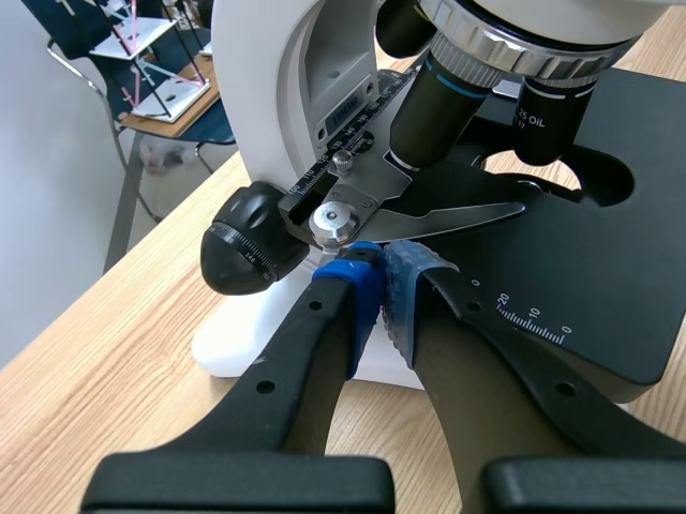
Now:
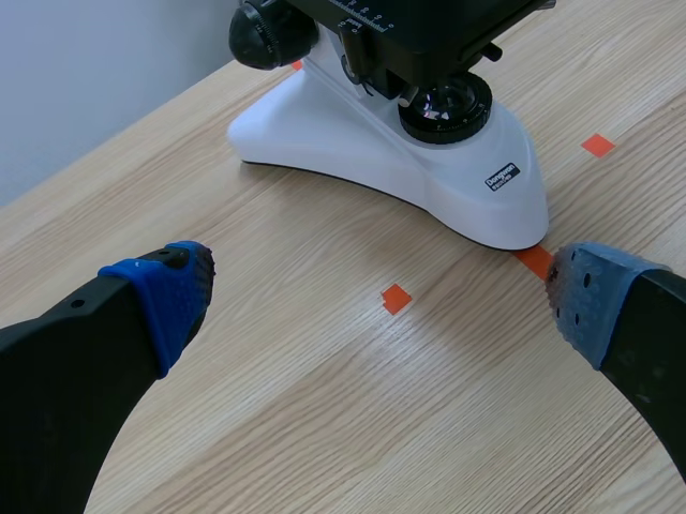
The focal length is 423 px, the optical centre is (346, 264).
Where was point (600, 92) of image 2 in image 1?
hidden
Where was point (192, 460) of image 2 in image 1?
out of view
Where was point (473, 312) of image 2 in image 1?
out of view
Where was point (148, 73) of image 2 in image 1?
[11, 216]
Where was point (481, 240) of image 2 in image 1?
hidden
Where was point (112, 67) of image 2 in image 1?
out of view
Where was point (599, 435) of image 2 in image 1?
out of view
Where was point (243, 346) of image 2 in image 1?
out of view
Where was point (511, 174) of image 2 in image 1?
hidden
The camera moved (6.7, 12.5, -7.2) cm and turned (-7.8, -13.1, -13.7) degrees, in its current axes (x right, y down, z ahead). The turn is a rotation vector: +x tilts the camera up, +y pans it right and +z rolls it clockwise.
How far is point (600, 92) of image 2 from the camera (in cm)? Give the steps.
Same point in image 1: hidden, so can't triangulate
Estimated depth ~ 37.2 cm
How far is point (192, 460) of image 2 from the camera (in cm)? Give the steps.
Same point in image 1: out of view, so can't triangulate
Estimated depth ~ 29.5 cm
